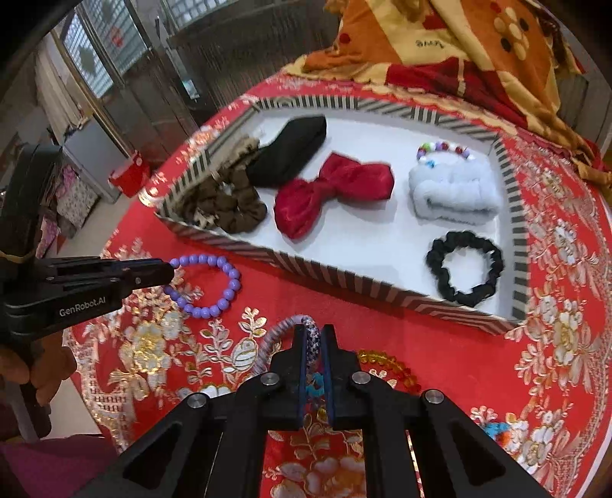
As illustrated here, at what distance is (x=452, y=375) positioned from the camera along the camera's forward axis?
0.430 feet

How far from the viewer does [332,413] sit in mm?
68

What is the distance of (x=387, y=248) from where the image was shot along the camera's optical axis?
178mm

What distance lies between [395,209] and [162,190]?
12.00 inches

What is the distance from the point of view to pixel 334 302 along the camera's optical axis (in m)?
0.170

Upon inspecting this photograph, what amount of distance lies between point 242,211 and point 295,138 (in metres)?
0.095

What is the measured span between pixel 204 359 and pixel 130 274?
8.9cm

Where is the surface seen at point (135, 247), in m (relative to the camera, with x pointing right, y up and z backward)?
(-0.223, 0.031, -0.245)

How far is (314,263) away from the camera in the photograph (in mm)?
145

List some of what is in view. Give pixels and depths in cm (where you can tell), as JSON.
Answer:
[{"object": "lilac bracelet", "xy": [226, 285]}, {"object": "tray", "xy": [344, 274], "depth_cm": 14.0}, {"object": "cord bracelet", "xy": [285, 326]}, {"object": "black fabric scrunchie", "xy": [464, 268], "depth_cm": 15.7}]

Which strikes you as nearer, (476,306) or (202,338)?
(476,306)

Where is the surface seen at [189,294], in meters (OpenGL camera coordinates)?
(-0.109, -0.020, -0.197)

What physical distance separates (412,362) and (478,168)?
16.9 centimetres

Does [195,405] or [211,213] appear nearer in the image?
[195,405]

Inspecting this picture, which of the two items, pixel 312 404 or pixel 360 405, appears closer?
pixel 360 405

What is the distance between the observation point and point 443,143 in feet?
0.687

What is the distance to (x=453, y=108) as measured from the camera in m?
0.256

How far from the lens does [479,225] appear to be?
0.552 feet
